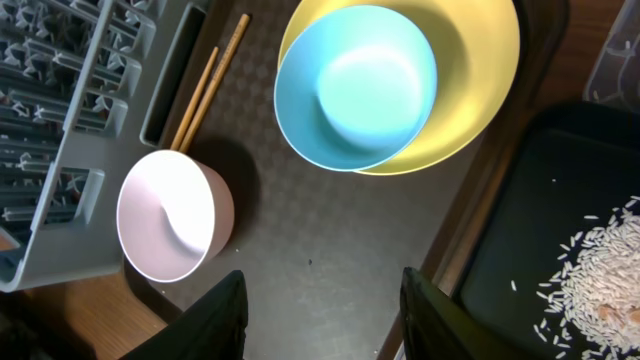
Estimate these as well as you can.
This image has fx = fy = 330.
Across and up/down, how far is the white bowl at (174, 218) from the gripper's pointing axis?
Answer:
You'd move 154 mm left and 111 mm down.
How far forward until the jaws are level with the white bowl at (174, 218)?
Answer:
Estimated 224 mm.
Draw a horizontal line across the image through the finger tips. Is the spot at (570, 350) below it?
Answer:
Yep.
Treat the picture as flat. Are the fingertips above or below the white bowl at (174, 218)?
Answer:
In the picture, the fingertips are below the white bowl at (174, 218).
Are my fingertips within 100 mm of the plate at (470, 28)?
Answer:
Nope
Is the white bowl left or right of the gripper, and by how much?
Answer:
Should be 154 mm left.
